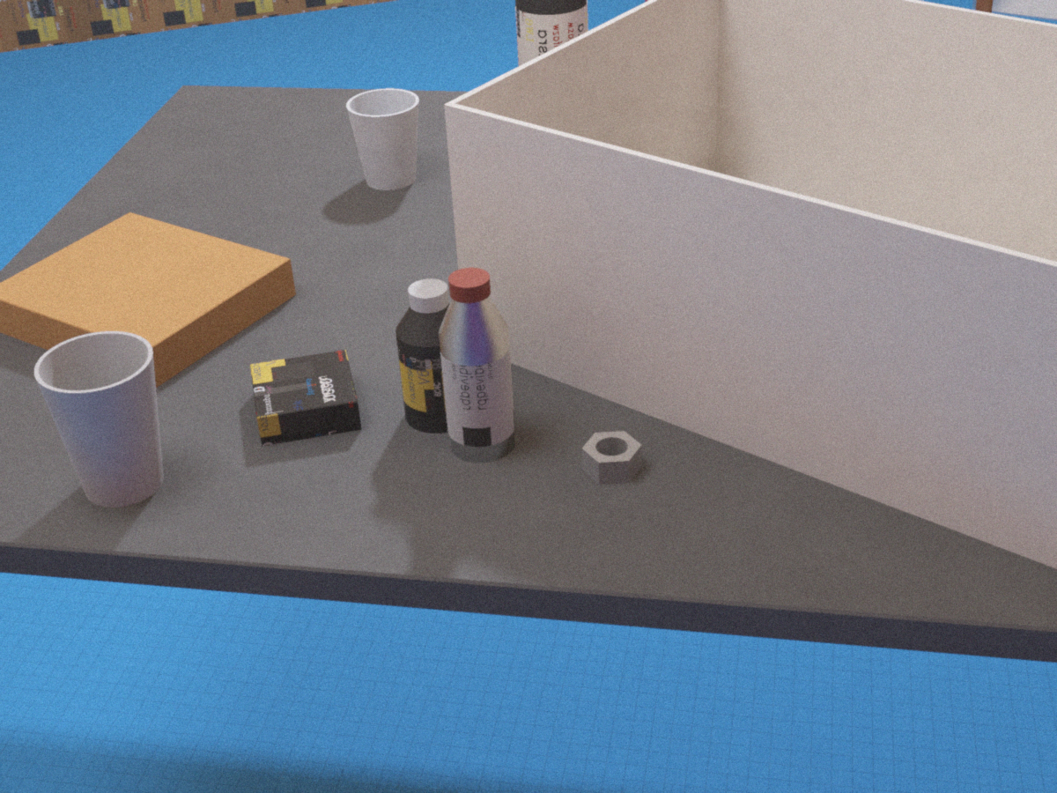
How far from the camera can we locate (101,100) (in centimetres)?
378.7

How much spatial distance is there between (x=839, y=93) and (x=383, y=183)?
0.472m

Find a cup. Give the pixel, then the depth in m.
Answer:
(386, 136), 1.493 m

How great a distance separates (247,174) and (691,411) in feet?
2.203

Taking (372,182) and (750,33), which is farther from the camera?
(372,182)

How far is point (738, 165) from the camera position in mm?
1488

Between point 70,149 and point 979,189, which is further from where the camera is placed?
point 70,149

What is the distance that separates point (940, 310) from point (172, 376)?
641 mm

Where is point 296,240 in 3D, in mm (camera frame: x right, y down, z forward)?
(-229, -153, 1448)

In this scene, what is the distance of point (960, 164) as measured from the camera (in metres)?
1.333

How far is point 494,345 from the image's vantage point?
1069mm

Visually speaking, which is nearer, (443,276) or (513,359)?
(513,359)

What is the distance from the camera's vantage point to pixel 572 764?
6.003ft

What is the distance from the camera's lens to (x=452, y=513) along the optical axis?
1.070m

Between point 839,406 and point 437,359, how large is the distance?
30.2 cm

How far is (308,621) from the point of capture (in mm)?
2075

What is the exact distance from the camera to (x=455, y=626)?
2.053m

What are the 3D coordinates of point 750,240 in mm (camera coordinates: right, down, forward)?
(154, -108, 1019)
